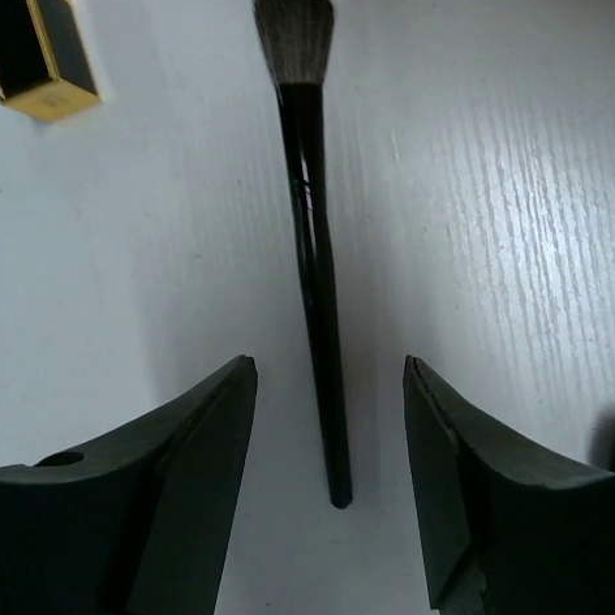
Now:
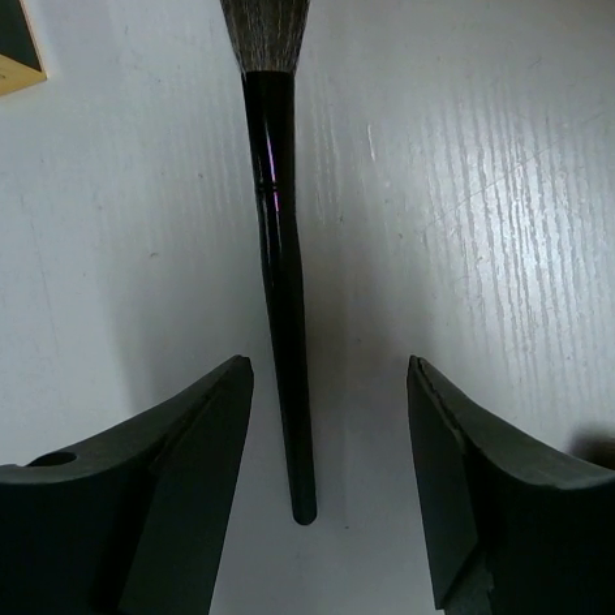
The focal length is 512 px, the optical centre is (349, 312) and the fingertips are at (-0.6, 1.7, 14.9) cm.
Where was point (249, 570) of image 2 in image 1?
[289, 554]
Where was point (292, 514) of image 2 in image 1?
[329, 497]
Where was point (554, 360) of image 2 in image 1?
[577, 342]
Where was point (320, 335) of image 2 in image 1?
[352, 326]
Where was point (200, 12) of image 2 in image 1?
[236, 34]
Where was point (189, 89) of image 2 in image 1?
[228, 105]
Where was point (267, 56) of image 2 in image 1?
[298, 69]
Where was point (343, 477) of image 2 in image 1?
[377, 462]
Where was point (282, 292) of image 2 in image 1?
[316, 286]
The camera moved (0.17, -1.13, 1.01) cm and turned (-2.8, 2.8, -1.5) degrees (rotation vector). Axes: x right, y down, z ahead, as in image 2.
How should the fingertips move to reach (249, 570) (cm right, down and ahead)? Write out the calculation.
Match in image 1: (289, 554)
Lens distortion: small
Without the rotation = (289, 554) rotated by (2.8, -2.8, 1.5) degrees = (259, 524)
Disparity in y = 524 - 570 = -46 px
Pixels from centre = 524 - 312 = 212 px
Depth = (focal length * move down - pixels from centre * move ahead) / disparity = (512 * (-1.13) - 212 * 1.01) / (-46) = (-578.56 - 214.12) / (-46) = -792.68 / (-46) = 17.2 cm
Right of the camera = (x - centre x) * depth / focal length = (249 - 349) * 17.2 / 512 = -3.4 cm
Down from the camera = (y - centre y) * depth / focal length = (570 - 312) * 17.2 / 512 = 8.7 cm
Offset = (right, down, depth) - fingertips = (-3.4, 8.7, 17.2) - (-0.6, 1.7, 14.9) = (-2.8, 7.0, 2.3) cm
Is that point where the fingertips would close? no
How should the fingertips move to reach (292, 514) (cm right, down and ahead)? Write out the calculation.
Match in image 1: (329, 497)
Lens distortion: small
Without the rotation = (329, 497) rotated by (2.8, -2.8, 1.5) degrees = (300, 469)
Disparity in y = 469 - 514 = -45 px
Pixels from centre = 469 - 312 = 157 px
Depth = (focal length * move down - pixels from centre * move ahead) / disparity = (512 * (-1.13) - 157 * 1.01) / (-45) = (-578.56 - 158.57) / (-45) = -737.13 / (-45) = 16.4 cm
Right of the camera = (x - centre x) * depth / focal length = (292 - 349) * 16.4 / 512 = -1.8 cm
Down from the camera = (y - centre y) * depth / focal length = (514 - 312) * 16.4 / 512 = 6.5 cm
Offset = (right, down, depth) - fingertips = (-1.8, 6.5, 16.4) - (-0.6, 1.7, 14.9) = (-1.2, 4.8, 1.5) cm
Is that point where the fingertips would close? no
